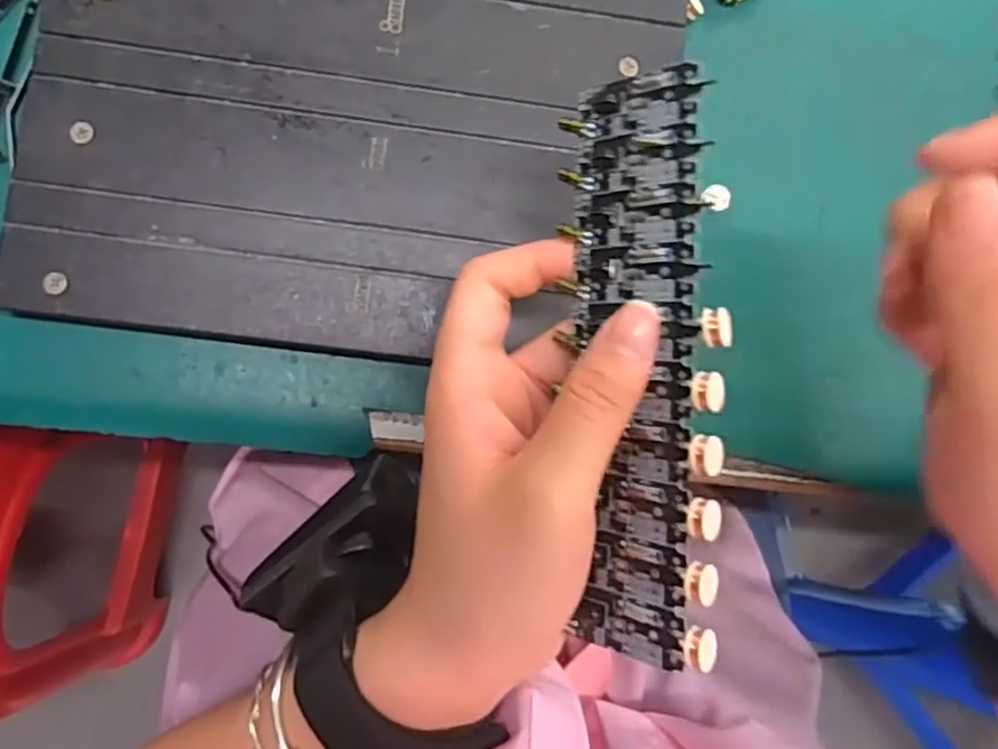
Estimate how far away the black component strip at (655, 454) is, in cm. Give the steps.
Endpoints: (647, 73), (662, 670)
Actual size ≈ 16.0 cm
Apparent size = √((662 - 647)² + (670 - 73)²) = 597 px
Focal length ≈ 710 px
Distance from the camera = focal length × actual size / apparent size = 710 × 16.0 / 597 = 19.0 cm
